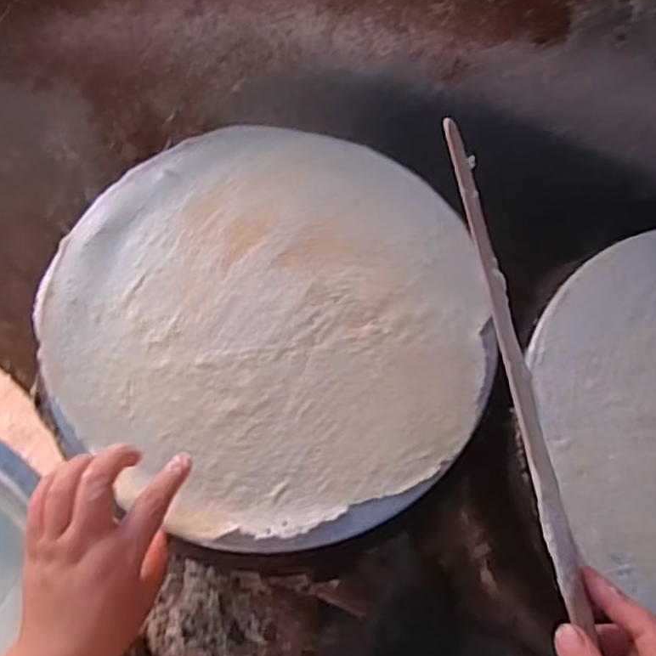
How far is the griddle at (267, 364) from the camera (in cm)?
54.5
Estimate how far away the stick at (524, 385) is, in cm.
40.0
